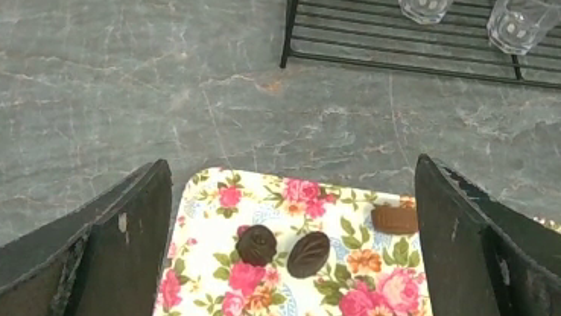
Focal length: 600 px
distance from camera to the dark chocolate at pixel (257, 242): 41.6 cm.
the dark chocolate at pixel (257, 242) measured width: 2.8 cm.
